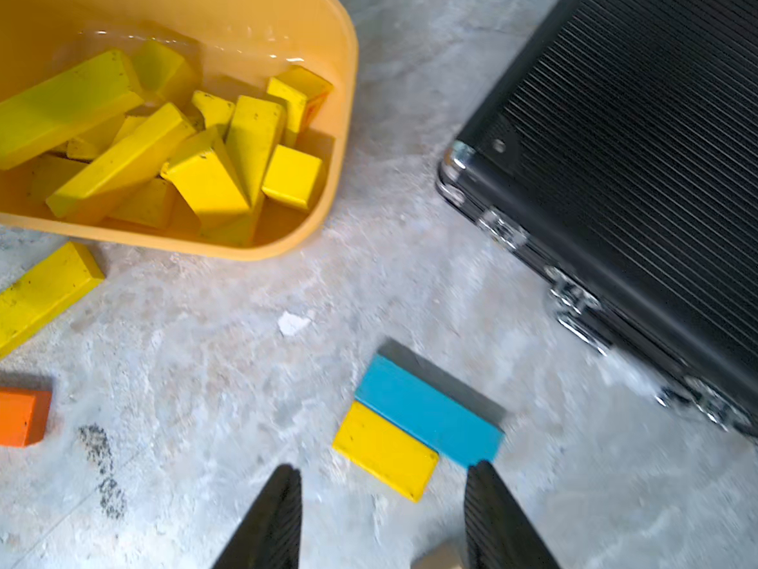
sideways and up-down fingertip shift to the tub @ x=24, y=2:
24.3cm left, 9.0cm up
fingertips to the tub @ x=24, y=2 along approach axis:
27.3cm
